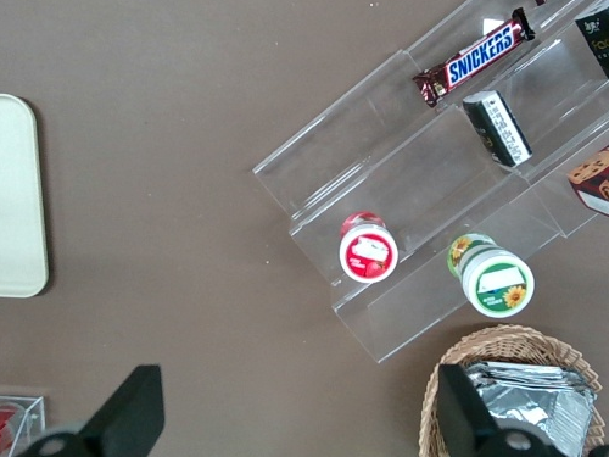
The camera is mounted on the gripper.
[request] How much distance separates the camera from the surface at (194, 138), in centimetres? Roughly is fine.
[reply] It's about 58 cm away.
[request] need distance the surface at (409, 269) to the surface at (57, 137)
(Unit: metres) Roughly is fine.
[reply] About 0.45 m, straight-line.
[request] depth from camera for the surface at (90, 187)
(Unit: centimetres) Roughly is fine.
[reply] Around 60 cm.
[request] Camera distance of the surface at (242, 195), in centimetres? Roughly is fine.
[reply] The depth is 60 cm.
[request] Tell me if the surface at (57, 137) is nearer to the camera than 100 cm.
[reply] yep
